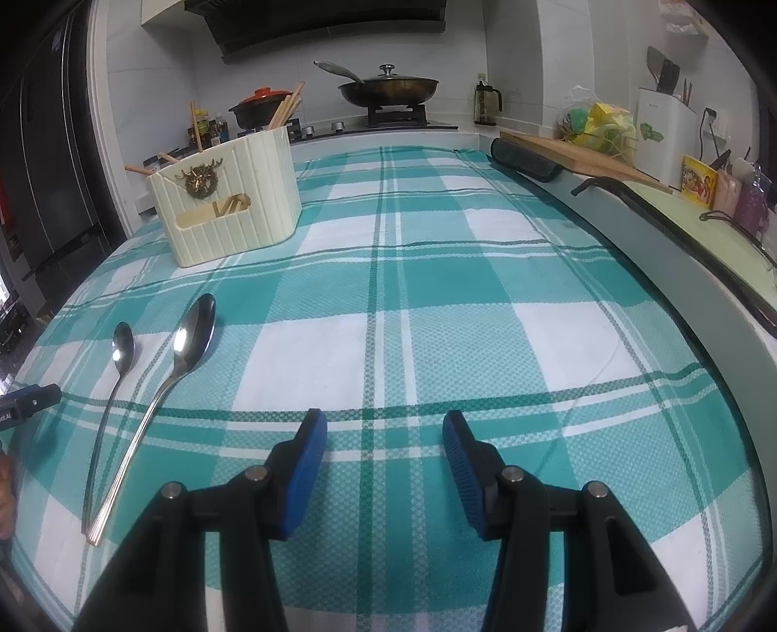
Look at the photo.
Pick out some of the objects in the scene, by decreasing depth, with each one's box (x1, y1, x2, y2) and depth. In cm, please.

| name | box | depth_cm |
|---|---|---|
| black gas stove | [287, 105, 458, 143] | 74.7 |
| black pot with red lid | [229, 87, 291, 131] | 69.5 |
| frying pan with lid | [314, 61, 439, 108] | 63.9 |
| wooden cutting board | [500, 130, 673, 193] | 27.3 |
| white utensil holder | [149, 126, 301, 267] | 26.4 |
| silver metal spoon | [87, 294, 216, 546] | 17.8 |

